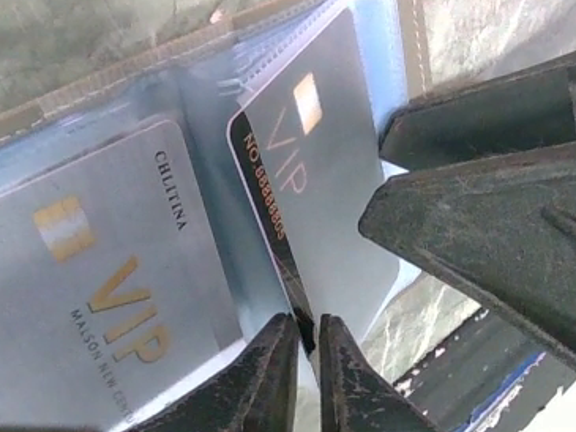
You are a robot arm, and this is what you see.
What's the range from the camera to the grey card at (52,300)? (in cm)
12.0 cm
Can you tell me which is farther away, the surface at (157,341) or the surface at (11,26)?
the surface at (157,341)
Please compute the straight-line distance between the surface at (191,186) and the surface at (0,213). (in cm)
3.8 cm
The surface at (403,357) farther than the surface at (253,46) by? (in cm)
9.1 cm
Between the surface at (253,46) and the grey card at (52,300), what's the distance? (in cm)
6.6 cm
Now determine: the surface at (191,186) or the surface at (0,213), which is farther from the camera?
the surface at (191,186)
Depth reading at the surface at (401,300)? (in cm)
21.1 cm
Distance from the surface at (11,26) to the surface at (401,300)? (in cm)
14.7 cm
